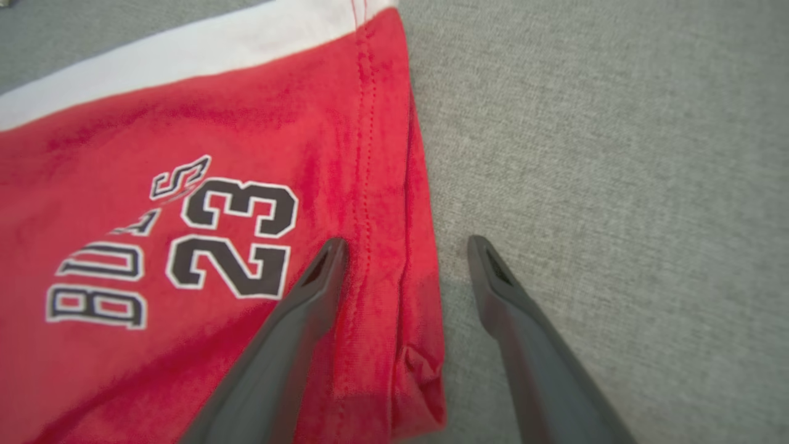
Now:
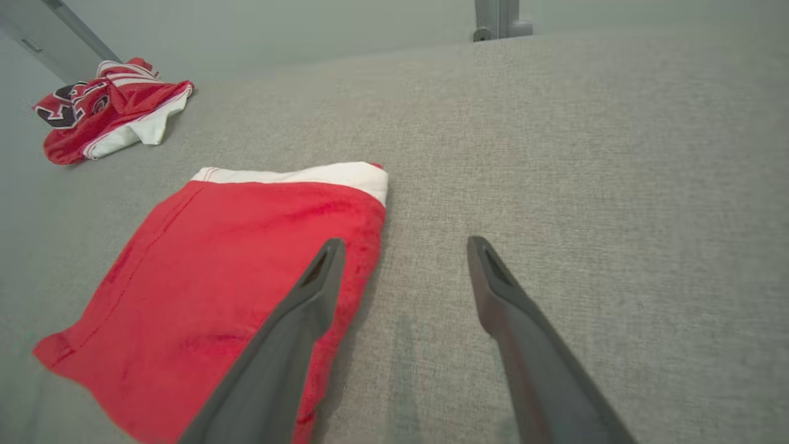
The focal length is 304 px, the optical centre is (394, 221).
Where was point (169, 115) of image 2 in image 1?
out of view
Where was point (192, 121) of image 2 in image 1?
out of view
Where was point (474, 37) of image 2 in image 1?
out of view
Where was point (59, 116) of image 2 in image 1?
out of view
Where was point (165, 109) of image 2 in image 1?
out of view
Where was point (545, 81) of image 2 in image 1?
[730, 68]
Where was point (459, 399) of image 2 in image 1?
out of view
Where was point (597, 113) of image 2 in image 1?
out of view
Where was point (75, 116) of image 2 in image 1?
out of view
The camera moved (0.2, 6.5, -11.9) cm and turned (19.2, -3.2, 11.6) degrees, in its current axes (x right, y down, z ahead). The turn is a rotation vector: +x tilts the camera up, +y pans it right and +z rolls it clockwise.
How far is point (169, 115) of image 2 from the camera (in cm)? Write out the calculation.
Same point in image 1: out of view, so can't triangulate
Estimated depth ≈ 36.1 cm
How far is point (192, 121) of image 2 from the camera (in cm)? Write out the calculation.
Same point in image 1: out of view, so can't triangulate
Estimated depth ≈ 35.0 cm
